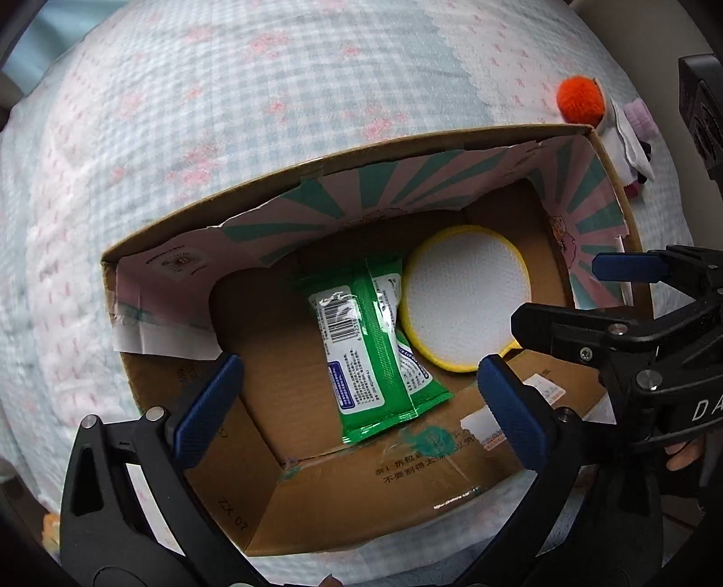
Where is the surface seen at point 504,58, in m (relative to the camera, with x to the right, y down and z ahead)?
(0.180, -0.276, 0.234)

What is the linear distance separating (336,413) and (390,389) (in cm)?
5.5

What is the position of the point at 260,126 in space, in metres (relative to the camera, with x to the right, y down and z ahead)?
(-0.086, -0.127, 0.201)

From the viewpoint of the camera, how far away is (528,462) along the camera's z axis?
6.1cm

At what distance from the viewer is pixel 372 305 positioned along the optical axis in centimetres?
16.5

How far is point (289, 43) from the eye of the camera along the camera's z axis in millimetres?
206

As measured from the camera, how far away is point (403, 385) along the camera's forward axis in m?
0.161

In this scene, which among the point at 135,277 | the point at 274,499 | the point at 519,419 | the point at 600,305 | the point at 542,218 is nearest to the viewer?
the point at 519,419

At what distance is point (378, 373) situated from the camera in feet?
0.516

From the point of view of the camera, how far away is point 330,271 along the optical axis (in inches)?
6.79

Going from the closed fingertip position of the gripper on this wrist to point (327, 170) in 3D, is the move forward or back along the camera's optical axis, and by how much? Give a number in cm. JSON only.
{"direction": "back", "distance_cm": 2.1}

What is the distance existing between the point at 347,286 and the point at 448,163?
92 mm

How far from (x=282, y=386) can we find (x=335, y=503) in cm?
9.2

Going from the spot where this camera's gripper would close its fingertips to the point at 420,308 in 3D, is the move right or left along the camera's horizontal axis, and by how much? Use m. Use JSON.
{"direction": "right", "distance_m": 0.041}

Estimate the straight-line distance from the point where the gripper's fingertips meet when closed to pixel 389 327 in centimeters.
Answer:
3.7

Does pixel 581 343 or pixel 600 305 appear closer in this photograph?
pixel 581 343

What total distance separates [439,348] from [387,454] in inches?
3.24

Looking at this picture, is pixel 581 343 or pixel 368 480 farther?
pixel 368 480

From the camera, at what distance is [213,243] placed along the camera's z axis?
12.4 cm

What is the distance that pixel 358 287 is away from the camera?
0.168 m

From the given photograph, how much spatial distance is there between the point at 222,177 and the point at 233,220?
0.118m

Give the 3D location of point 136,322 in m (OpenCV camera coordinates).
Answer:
(-0.108, 0.022, 0.100)

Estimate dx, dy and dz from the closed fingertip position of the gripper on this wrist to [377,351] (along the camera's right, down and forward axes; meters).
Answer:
(0.010, 0.009, 0.029)

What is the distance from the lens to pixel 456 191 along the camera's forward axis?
0.173m

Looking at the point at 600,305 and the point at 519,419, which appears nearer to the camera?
the point at 519,419

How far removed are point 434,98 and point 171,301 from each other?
0.891 ft

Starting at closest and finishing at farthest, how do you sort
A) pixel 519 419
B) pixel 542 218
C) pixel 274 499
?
pixel 519 419, pixel 274 499, pixel 542 218
